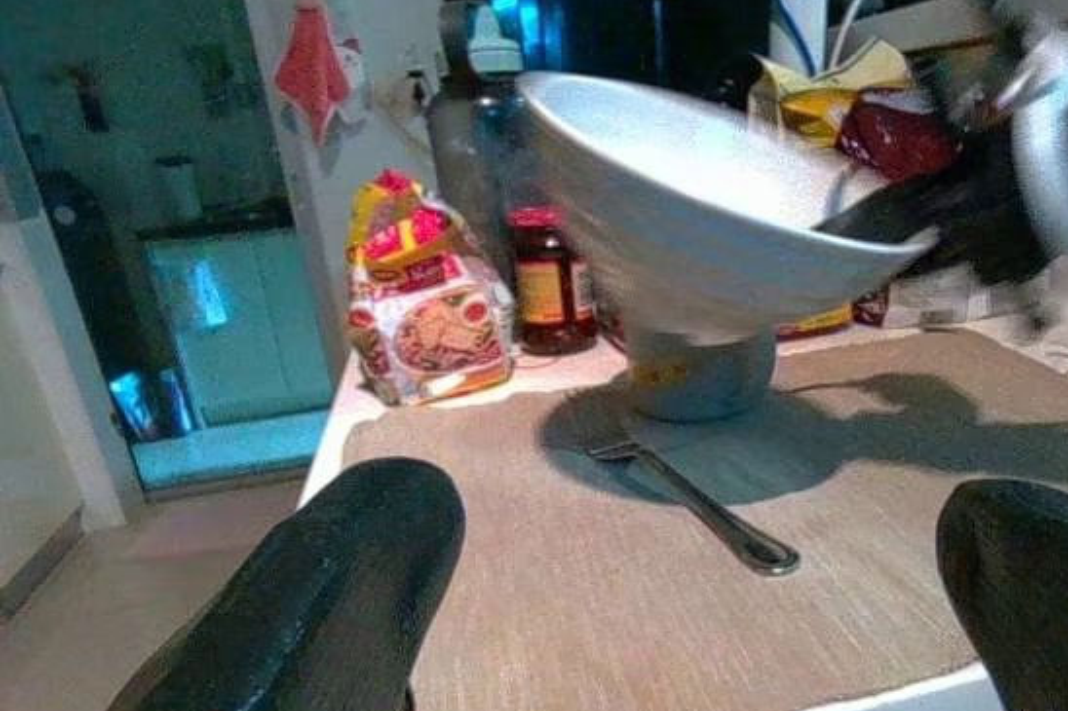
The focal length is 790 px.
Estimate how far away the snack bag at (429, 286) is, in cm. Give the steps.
True span ~ 12.9 cm
Opposite edges: (427, 198), (432, 399)
Span in pixels = sqrt((432 - 427)**2 + (399 - 198)**2) = 201 px
Depth = focal length * true span / span in pixels = 790 * 12.9 / 201 = 50.7 cm
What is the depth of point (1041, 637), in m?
0.081
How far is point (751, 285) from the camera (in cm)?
27.7
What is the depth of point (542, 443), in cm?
43.3
